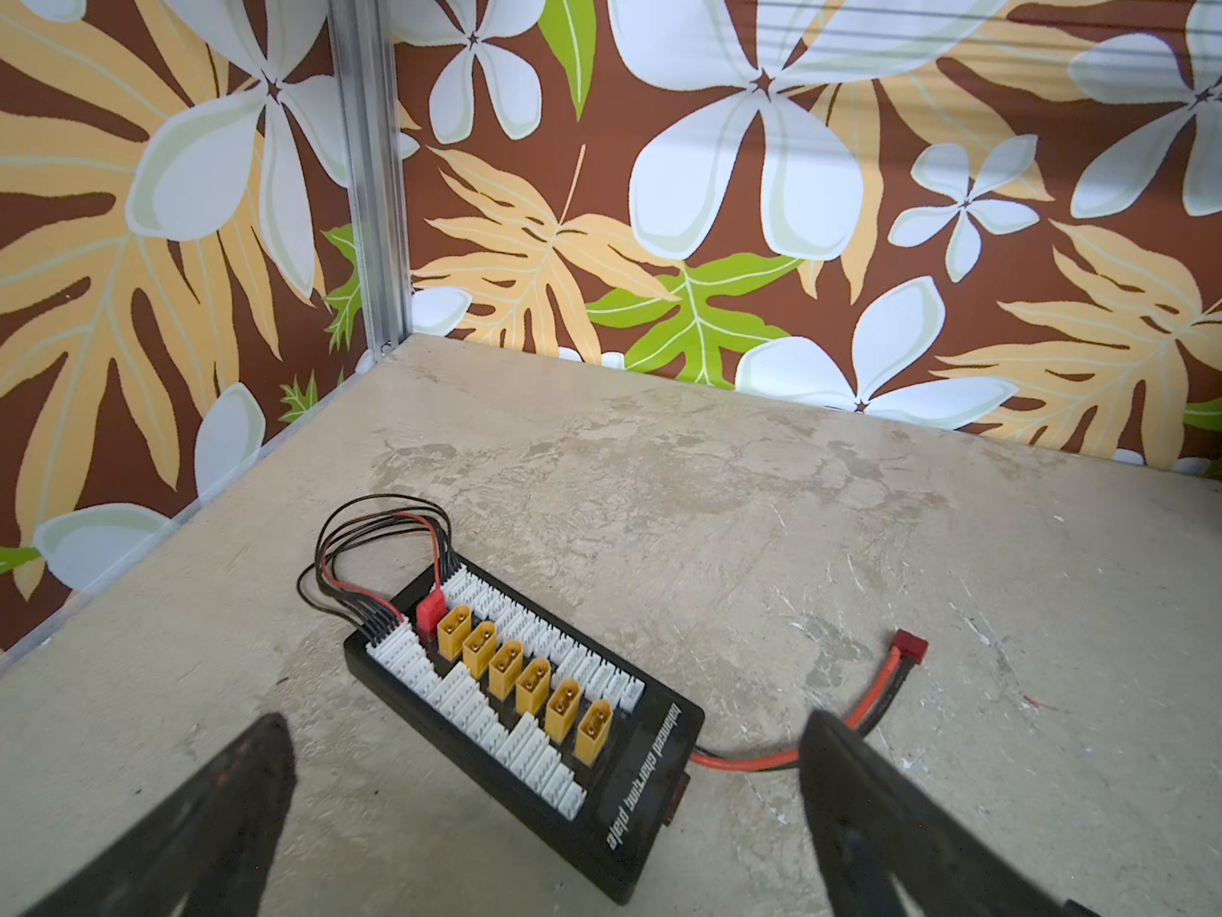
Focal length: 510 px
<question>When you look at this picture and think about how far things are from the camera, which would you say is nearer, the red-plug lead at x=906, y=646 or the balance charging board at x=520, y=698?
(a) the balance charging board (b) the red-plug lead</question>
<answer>a</answer>
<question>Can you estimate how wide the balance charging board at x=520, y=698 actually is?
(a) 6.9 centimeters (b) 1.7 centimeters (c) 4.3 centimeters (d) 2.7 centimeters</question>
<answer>a</answer>
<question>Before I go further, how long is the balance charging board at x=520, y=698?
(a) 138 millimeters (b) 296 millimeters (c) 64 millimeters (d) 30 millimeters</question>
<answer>a</answer>
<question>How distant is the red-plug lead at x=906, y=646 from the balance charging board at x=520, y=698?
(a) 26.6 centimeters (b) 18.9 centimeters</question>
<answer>b</answer>
